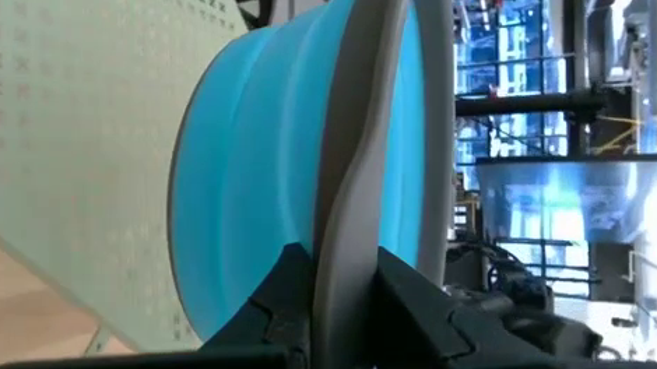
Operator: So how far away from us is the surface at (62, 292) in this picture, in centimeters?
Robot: 20 centimeters
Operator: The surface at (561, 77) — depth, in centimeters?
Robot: 481 centimeters
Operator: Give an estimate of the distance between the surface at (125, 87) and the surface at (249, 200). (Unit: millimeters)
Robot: 154 millimeters
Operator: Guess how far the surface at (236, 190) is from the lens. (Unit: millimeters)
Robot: 121 millimeters
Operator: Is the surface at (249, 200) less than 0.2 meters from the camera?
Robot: yes
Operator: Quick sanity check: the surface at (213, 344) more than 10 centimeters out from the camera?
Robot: no
